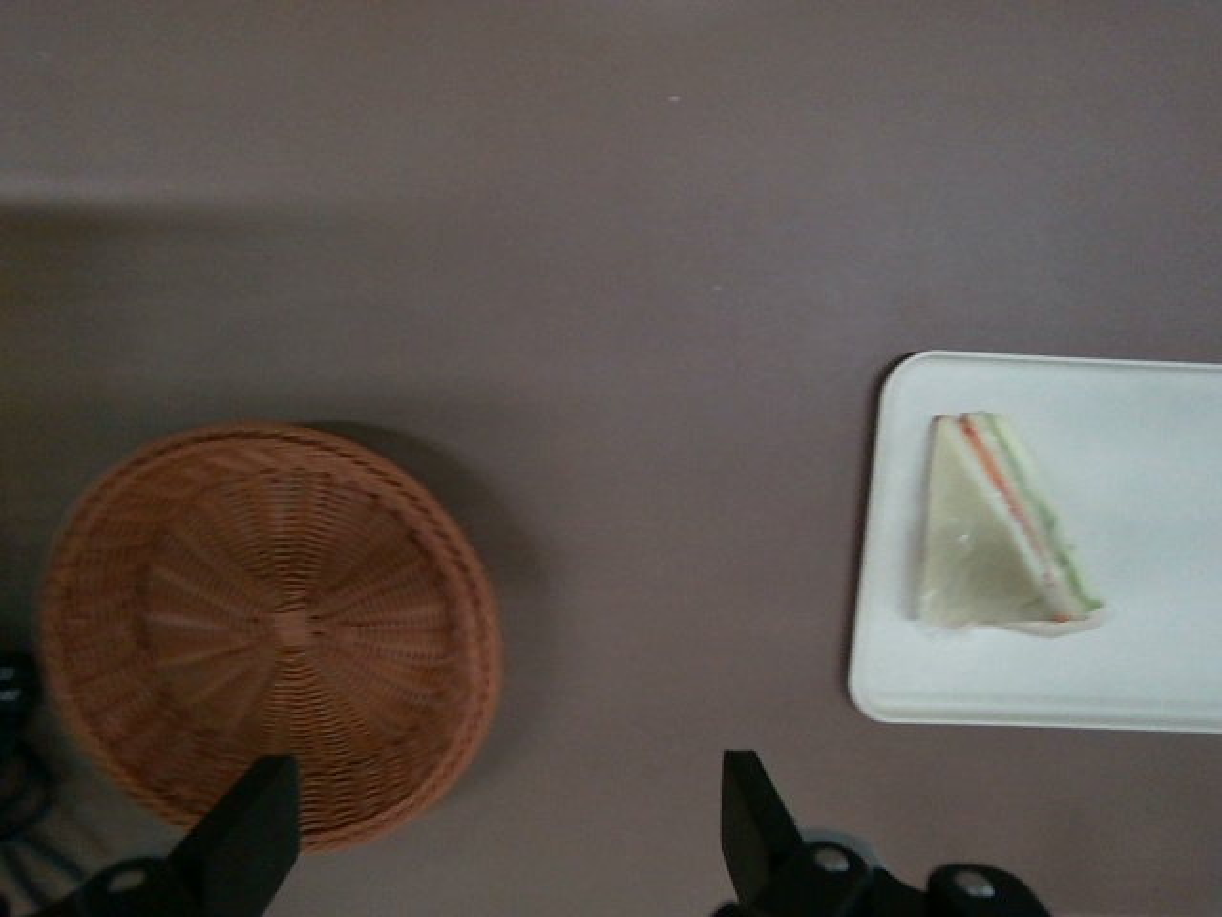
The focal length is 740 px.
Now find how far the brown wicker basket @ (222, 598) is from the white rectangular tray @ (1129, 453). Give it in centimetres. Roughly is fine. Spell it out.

sixty-three centimetres

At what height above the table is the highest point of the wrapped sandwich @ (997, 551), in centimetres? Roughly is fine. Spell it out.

eleven centimetres

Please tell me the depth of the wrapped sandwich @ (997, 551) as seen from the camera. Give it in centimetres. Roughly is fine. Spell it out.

forty-six centimetres

